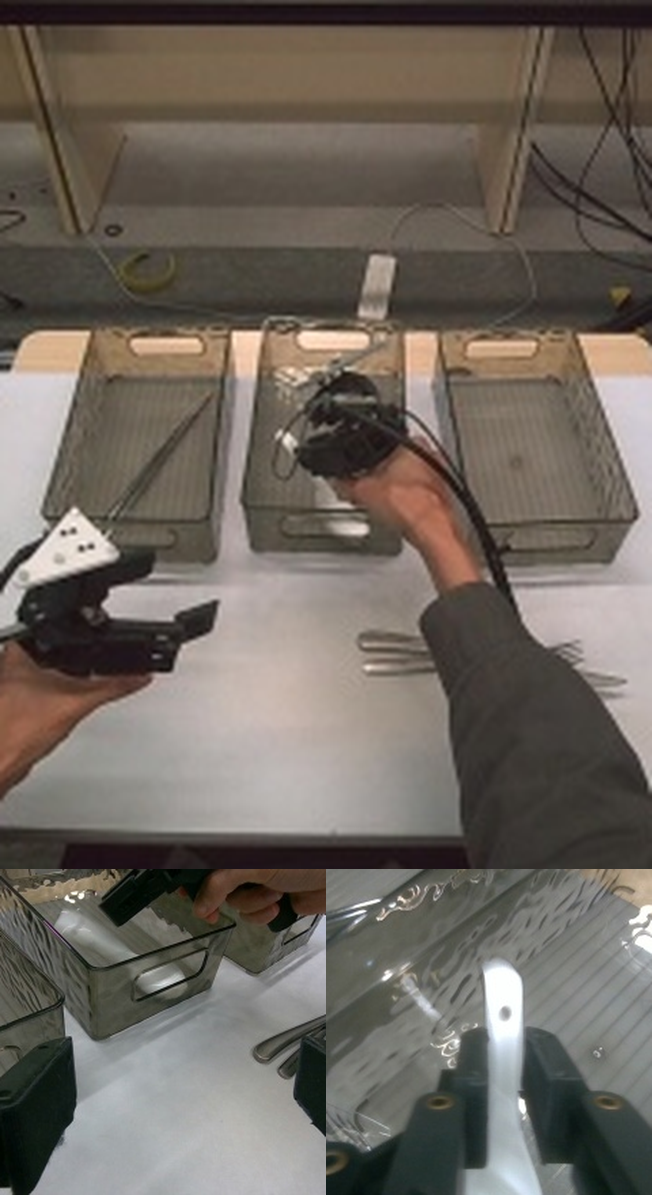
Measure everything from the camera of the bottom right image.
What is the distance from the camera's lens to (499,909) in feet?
0.476

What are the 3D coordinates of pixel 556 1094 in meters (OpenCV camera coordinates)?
(0.017, 0.015, 0.077)

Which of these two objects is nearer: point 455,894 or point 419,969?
point 419,969

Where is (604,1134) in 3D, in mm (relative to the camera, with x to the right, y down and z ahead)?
(22, 20, 60)

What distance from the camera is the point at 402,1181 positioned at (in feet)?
0.162

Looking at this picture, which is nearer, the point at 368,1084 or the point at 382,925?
the point at 382,925

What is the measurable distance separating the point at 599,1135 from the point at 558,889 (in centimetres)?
15.2

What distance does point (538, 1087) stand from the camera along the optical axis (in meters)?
0.085

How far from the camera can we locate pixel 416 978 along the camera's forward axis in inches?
5.23

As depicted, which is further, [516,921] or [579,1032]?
[579,1032]

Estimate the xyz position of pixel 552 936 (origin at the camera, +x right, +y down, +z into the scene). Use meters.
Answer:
(0.043, -0.065, 0.213)

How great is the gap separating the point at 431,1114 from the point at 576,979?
16.3 centimetres

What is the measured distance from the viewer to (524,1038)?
0.101 m

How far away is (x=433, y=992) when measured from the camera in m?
0.151

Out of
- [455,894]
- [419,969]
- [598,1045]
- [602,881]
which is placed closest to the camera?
[419,969]

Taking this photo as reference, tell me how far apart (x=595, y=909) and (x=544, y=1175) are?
184 mm

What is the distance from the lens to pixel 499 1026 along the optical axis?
9.9 cm

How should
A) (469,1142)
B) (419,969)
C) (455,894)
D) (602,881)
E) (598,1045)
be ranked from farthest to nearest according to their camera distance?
(602,881), (598,1045), (455,894), (419,969), (469,1142)

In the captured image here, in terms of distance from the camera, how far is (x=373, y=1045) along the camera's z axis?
142 millimetres

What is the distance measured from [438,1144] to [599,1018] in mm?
159

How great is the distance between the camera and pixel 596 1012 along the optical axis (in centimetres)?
19.5

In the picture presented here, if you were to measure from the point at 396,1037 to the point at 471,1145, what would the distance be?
90 mm
